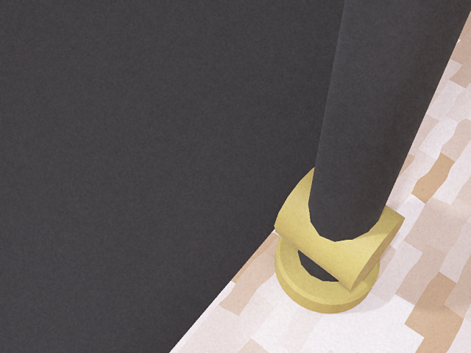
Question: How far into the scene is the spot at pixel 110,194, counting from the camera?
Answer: 161.0 centimetres

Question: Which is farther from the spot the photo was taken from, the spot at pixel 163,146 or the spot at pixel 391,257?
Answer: the spot at pixel 163,146

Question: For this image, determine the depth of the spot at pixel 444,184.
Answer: 69.6 centimetres

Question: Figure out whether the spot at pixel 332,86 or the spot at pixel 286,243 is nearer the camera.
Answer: the spot at pixel 332,86

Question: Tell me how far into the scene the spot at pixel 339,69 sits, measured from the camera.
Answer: 33.8 centimetres

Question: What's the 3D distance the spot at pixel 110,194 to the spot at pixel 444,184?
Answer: 112.2 centimetres

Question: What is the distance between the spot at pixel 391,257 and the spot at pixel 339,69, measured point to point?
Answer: 36.2 centimetres

